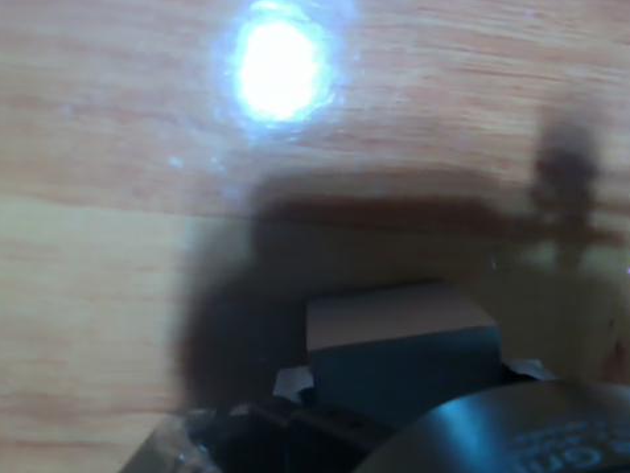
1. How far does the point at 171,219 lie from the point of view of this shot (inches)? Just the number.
9.4
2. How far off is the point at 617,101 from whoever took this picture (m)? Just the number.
0.242
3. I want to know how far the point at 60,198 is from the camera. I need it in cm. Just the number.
23.4
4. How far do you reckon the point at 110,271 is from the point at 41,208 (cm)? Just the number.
3.6
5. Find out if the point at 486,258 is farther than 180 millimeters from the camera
yep
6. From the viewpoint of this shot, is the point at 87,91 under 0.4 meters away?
yep
